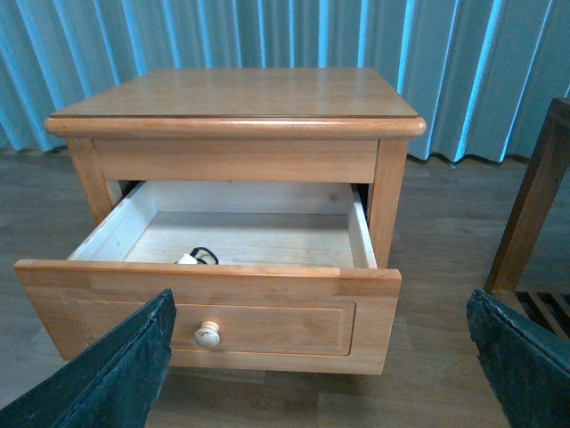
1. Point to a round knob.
207,334
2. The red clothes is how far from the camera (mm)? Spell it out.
No red clothes in this image.
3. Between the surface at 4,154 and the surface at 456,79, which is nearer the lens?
The surface at 456,79.
